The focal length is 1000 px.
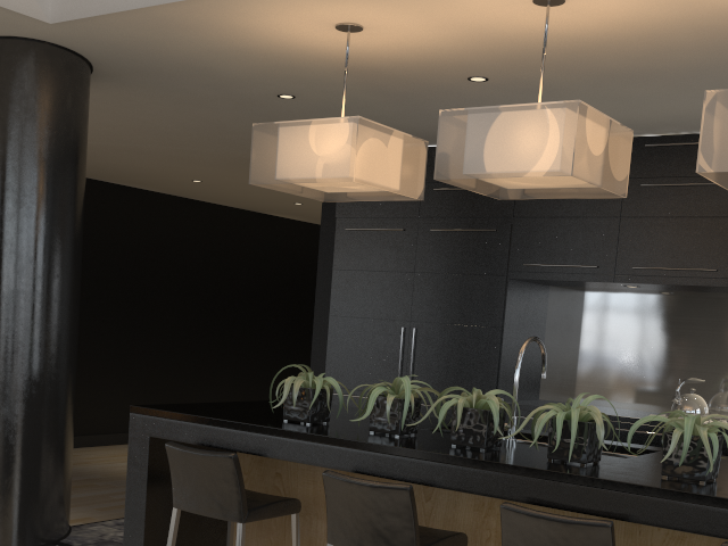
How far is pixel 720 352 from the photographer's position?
21.7 feet

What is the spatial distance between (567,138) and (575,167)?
0.34 feet

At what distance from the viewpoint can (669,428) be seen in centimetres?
340

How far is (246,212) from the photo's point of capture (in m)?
12.2

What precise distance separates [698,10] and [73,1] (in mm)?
2622

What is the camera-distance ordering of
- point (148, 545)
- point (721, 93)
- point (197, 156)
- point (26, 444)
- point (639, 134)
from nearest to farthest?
1. point (721, 93)
2. point (148, 545)
3. point (26, 444)
4. point (639, 134)
5. point (197, 156)

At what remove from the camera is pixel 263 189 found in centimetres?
1019

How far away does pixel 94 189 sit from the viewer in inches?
404

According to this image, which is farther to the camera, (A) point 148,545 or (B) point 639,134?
(B) point 639,134

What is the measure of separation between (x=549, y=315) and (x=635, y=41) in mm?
3131

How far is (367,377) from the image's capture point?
728 cm

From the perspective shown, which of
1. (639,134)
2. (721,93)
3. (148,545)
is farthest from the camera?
(639,134)

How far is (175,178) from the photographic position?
9.77 m

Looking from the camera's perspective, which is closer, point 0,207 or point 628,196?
point 0,207

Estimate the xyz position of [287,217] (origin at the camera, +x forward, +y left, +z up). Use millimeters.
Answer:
(12898, 975, 685)

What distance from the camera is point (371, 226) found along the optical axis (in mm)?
7372

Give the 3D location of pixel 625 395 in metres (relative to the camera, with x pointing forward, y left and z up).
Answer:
(6.93, -1.79, -0.84)

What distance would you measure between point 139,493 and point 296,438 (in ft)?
2.93

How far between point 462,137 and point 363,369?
146 inches

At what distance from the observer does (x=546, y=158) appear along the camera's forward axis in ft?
11.9

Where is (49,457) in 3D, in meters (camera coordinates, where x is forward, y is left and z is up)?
(5.04, 1.63, -0.94)

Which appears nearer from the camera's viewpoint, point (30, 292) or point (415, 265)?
point (30, 292)

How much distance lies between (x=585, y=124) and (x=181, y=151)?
16.6 ft
